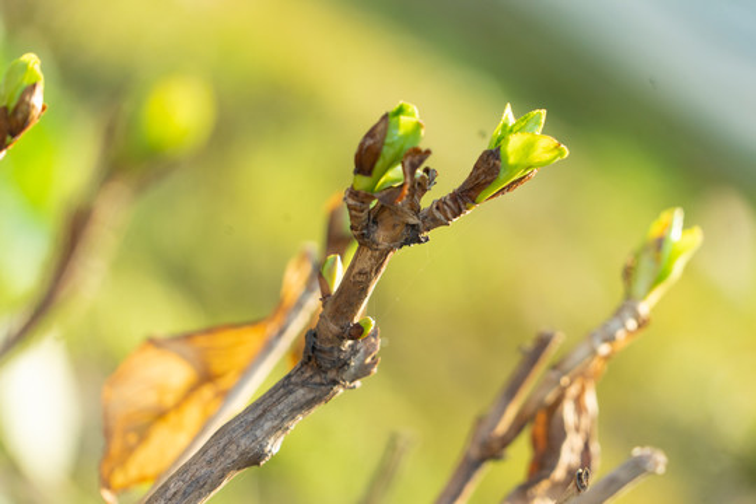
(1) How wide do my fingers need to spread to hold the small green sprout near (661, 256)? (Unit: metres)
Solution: 0.007m.
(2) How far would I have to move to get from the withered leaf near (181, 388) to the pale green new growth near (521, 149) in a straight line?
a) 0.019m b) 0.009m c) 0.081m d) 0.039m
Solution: c
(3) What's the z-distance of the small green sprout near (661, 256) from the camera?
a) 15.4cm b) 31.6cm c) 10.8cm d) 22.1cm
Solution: a
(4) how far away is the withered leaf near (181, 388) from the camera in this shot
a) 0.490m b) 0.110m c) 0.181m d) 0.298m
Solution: c
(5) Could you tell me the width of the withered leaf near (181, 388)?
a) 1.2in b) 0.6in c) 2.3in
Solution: b
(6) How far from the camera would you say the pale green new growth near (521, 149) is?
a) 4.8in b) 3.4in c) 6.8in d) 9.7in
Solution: a
